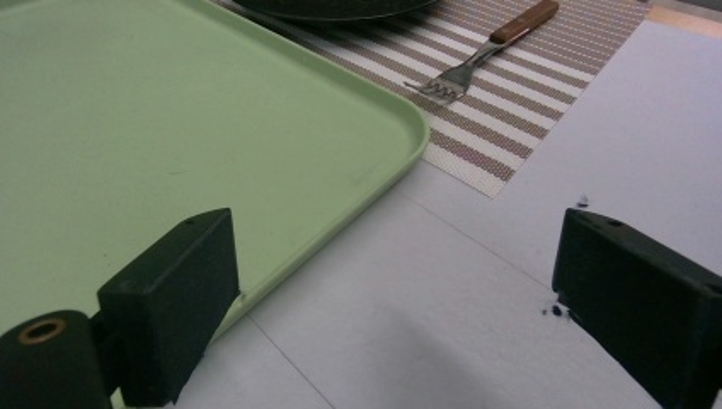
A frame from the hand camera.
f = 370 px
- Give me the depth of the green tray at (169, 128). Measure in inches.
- 9 inches or so.
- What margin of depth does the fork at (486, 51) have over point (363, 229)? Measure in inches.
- by 4 inches
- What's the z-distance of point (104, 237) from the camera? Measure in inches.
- About 7 inches from the camera.
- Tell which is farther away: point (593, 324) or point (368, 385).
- I'd go with point (368, 385).
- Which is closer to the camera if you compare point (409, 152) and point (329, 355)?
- Point (329, 355) is closest.
